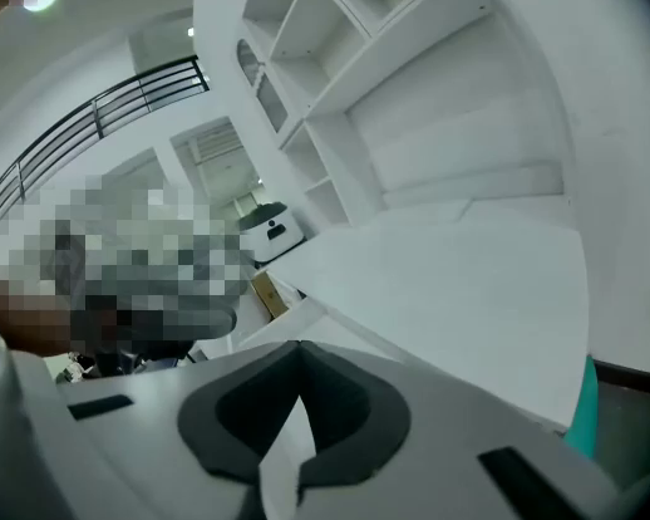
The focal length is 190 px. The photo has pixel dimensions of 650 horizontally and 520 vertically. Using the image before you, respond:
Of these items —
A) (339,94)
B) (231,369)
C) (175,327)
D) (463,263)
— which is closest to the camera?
(231,369)

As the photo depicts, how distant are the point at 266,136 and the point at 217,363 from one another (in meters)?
1.768

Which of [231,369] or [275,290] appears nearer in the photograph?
[231,369]

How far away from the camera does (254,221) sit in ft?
4.548

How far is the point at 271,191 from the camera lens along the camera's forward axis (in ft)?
6.430

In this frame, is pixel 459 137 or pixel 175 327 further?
pixel 459 137

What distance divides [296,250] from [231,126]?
2.439 metres

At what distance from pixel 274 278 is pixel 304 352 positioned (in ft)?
2.440

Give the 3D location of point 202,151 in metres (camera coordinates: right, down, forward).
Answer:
(-1.908, -1.726, 2.340)

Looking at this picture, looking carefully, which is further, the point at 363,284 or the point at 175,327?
the point at 363,284

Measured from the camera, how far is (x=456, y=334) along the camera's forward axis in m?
0.232

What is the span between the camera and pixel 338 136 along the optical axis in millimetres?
711

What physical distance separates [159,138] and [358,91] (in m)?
2.292

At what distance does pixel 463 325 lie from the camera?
0.775ft

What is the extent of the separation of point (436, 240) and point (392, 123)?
0.493m

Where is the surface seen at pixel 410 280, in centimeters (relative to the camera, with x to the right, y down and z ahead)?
(17.6, 4.3, 37.8)

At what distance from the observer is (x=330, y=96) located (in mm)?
514

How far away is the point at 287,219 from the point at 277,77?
1.070 meters

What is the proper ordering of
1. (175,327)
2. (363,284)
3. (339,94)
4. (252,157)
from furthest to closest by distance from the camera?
1. (252,157)
2. (339,94)
3. (363,284)
4. (175,327)

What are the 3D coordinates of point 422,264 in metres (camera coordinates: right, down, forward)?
(0.216, 0.011, 0.406)

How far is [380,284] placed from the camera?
414mm

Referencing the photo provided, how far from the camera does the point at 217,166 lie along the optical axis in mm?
2923

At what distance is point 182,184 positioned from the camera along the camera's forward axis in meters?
1.608
